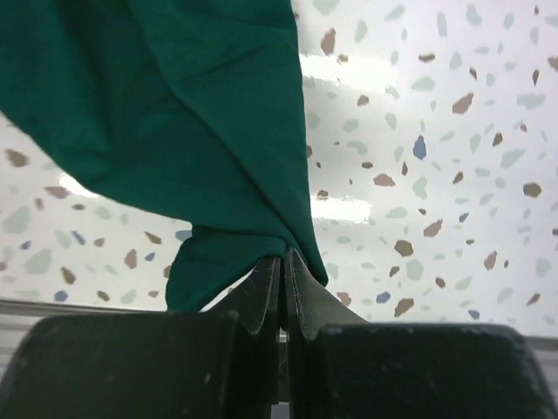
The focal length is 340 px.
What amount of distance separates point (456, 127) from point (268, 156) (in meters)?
0.18

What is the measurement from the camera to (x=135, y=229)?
328mm

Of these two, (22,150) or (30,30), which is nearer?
(30,30)

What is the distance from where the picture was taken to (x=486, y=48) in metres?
0.30

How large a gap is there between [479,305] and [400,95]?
24.0 cm

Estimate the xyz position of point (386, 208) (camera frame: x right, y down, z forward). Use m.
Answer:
(0.098, -0.007, 0.333)

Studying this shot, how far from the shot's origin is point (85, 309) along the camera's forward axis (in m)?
0.35

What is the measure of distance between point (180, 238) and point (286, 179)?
126mm

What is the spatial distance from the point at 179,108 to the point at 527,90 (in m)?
0.31

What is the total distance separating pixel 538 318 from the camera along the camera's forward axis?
375 millimetres

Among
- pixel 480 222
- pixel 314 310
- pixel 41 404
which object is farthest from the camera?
pixel 480 222

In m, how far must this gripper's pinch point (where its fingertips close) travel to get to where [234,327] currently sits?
0.11

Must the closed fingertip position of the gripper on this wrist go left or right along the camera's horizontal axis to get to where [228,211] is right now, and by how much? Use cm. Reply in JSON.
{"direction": "left", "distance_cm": 4.5}

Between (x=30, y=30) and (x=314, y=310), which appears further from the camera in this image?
(x=30, y=30)

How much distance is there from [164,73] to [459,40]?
0.831 ft

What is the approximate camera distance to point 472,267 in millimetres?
355

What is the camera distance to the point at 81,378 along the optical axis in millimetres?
31

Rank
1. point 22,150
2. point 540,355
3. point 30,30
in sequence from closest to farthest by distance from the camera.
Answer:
1. point 30,30
2. point 22,150
3. point 540,355

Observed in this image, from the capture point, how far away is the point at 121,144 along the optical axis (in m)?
0.30

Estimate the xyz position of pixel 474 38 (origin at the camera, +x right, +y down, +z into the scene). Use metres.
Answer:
(0.164, -0.153, 0.294)

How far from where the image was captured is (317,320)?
0.07m

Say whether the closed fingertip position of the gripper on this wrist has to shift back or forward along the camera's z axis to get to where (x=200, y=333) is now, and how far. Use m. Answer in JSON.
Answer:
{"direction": "back", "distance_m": 0.116}

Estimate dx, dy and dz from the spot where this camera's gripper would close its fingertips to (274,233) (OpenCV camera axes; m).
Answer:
(-0.008, -0.003, 0.127)

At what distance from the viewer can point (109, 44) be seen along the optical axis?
0.28 meters

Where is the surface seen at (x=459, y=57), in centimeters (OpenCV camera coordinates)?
(15.2, -13.8, 29.7)

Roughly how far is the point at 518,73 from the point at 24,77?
0.42m

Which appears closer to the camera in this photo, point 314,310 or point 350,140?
point 314,310
